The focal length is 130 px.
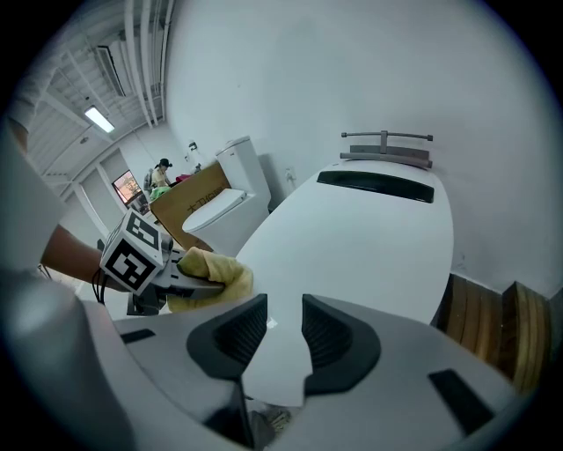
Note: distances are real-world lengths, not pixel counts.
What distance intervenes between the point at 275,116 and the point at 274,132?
0.092m

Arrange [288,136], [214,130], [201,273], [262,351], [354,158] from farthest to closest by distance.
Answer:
[214,130] → [288,136] → [354,158] → [201,273] → [262,351]

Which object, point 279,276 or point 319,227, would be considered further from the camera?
point 319,227

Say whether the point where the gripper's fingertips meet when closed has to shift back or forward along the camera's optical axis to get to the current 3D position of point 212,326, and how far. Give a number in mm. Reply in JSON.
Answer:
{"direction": "back", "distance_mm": 51}

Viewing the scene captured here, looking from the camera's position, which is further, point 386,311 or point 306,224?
point 306,224

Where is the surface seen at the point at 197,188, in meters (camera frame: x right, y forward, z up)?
(-0.681, 0.932, 0.314)

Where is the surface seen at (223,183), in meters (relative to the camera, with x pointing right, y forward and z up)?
(-0.515, 1.055, 0.376)

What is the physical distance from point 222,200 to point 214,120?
880mm

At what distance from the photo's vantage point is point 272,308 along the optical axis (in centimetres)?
19.3

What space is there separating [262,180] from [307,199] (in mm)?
563

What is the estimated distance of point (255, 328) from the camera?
0.087m

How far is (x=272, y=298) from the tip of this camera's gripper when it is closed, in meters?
0.119

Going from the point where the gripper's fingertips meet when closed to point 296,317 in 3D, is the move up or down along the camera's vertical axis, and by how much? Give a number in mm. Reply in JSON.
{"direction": "down", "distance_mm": 78}

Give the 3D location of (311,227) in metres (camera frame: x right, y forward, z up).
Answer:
(0.061, 0.276, 0.000)

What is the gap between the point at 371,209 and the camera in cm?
24.1

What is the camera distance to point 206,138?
1.335m

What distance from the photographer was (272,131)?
667mm

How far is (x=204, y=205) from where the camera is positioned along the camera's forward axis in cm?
93.3

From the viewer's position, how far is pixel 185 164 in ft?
9.786

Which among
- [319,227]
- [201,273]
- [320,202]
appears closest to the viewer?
[201,273]

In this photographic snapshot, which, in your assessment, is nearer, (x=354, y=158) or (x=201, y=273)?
(x=201, y=273)

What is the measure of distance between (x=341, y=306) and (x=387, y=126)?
0.551 m

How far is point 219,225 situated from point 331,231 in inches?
26.39

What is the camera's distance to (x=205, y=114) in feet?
3.318

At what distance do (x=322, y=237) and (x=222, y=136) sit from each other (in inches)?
53.63

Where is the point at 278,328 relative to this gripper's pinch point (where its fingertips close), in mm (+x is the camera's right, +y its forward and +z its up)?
(0, 62, -95)

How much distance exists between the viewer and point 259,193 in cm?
84.2
